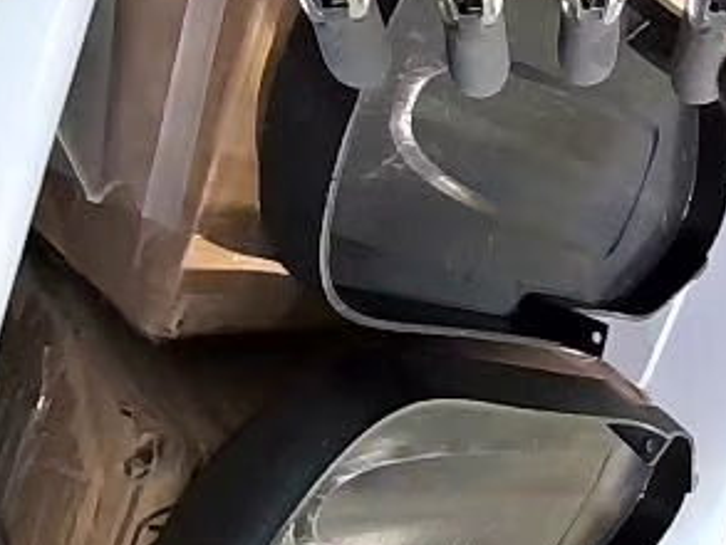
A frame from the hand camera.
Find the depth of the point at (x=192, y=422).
~0.239 m

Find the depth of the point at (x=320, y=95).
~0.194 m

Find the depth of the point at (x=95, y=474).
~0.247 m

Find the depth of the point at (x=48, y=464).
~0.273 m

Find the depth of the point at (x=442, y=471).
~0.279 m

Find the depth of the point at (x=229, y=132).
~0.223 m

